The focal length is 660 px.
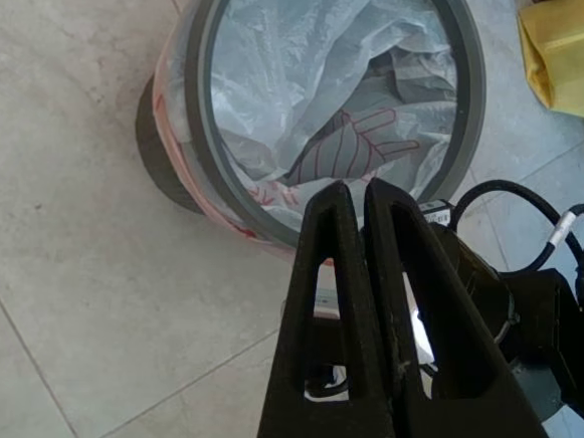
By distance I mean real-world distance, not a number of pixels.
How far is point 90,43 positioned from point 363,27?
0.328m

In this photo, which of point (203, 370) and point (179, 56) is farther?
point (203, 370)

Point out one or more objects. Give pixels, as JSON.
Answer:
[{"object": "bin", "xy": [153, 152]}]

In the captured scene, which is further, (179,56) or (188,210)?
(188,210)

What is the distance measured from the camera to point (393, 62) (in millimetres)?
555

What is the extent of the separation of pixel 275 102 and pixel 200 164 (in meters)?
0.103

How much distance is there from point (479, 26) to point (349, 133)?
434 millimetres

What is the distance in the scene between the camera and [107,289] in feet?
2.339

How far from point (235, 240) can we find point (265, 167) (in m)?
0.257

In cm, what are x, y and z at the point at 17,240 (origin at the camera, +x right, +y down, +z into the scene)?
(-28.4, 2.2, 67.8)

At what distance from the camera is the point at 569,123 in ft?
3.209

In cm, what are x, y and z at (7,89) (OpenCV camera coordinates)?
(-29.3, -13.3, 67.7)

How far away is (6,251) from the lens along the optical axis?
674mm

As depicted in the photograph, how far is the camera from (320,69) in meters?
0.548

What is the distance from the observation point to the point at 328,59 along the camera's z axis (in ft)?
1.800

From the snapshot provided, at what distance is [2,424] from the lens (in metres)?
0.671

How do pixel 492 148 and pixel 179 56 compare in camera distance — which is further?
pixel 492 148

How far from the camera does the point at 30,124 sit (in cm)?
68.6
